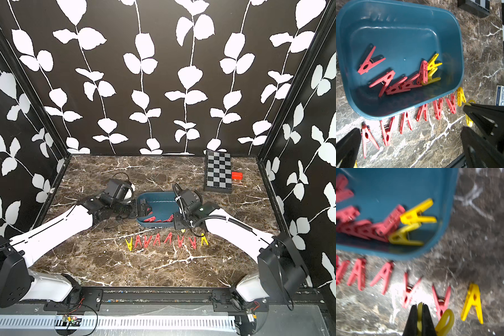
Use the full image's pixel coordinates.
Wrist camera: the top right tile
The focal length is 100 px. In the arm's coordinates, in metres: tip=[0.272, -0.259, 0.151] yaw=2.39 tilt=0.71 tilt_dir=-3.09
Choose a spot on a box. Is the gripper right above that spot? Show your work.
Box: pixel (400, 51)
Going straight down, the gripper lands at: (385, 109)
Gap right in the picture ≈ 0.051 m
Gap up in the picture ≈ 0.099 m
Picture right, in the arm's axes = (cos(yaw), sin(yaw)) = (cos(2.39), sin(2.39)) = (-0.731, 0.683)
Picture up, in the arm's axes = (-sin(yaw), cos(yaw)) = (-0.683, -0.731)
Move = gap right × picture right + gap up × picture up = 0.051 × (-0.731, 0.683) + 0.099 × (-0.683, -0.731) = (-0.105, -0.038) m
Target = tip + move = (0.272, -0.259) + (-0.105, -0.038) = (0.167, -0.297) m
Distance to move = √((-0.105)² + (-0.038)²) = 0.112 m
Lined up (within 0.02 m)? 0.112 ≥ 0.02, so no
